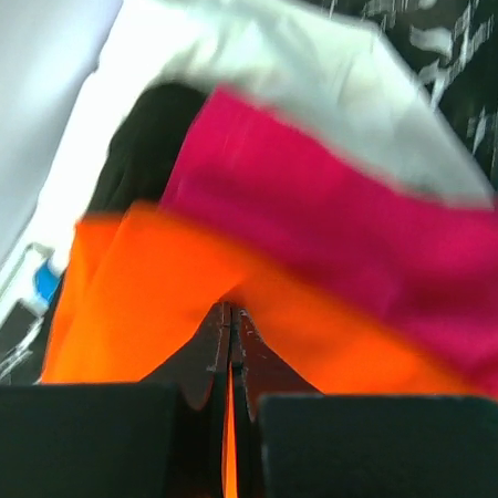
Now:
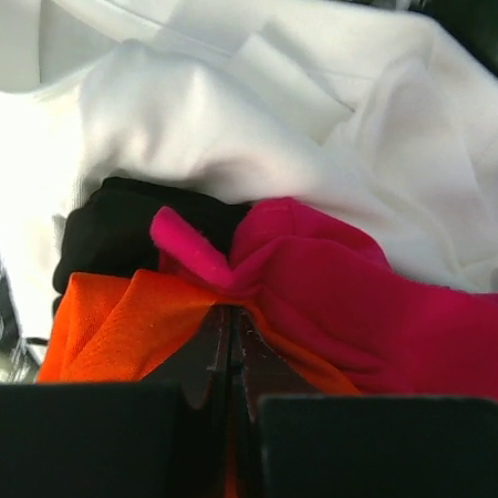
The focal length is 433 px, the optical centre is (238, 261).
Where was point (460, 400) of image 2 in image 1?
on the gripper
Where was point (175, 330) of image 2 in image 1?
moved
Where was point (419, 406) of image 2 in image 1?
on the gripper
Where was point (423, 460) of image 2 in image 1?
on the gripper
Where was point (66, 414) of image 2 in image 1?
on the gripper
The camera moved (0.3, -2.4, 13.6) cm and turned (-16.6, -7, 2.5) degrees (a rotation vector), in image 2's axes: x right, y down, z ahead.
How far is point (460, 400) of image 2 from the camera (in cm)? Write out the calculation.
Same point in image 1: it moves with the camera, so can't triangulate
Depth ≈ 3.4 cm
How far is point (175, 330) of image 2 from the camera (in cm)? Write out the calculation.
Same point in image 1: it moved, so can't triangulate
Depth ≈ 12.6 cm
